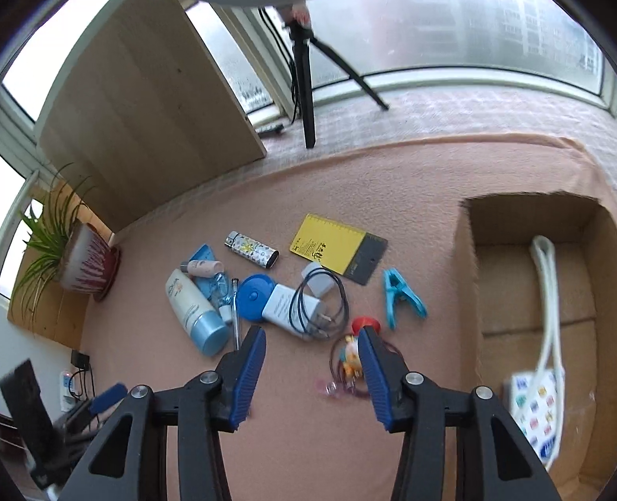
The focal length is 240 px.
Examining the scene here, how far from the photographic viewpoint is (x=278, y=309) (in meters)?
0.202

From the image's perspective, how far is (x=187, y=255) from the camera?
32.7 cm

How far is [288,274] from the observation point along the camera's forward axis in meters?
0.242

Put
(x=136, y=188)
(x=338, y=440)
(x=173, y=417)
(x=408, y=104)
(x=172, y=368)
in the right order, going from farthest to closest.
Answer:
1. (x=136, y=188)
2. (x=408, y=104)
3. (x=172, y=368)
4. (x=338, y=440)
5. (x=173, y=417)

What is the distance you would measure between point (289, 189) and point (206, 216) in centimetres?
14.4

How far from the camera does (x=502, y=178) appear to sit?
0.196 m

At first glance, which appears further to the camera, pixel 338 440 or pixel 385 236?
pixel 385 236

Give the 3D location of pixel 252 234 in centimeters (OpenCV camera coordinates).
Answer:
(-6.8, -1.9, 28.9)

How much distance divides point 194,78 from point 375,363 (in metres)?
0.395

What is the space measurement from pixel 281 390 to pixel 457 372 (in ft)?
0.489

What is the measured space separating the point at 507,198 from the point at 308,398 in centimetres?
22.3

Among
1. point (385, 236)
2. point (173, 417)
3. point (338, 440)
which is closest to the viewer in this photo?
point (173, 417)

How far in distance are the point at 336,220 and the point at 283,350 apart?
139mm

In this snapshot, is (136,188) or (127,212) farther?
(127,212)

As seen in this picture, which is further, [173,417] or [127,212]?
[127,212]

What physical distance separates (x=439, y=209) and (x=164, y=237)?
1.385 ft

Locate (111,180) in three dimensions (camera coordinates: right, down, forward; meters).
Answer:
(-0.444, -0.171, 0.397)

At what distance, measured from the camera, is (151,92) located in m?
0.266

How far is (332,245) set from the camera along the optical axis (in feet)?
0.775

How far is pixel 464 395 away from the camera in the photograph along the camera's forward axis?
0.062 metres

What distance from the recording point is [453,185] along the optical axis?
217 mm

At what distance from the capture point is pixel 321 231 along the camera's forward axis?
250 mm

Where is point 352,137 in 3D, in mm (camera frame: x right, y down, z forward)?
(62, -163, 317)
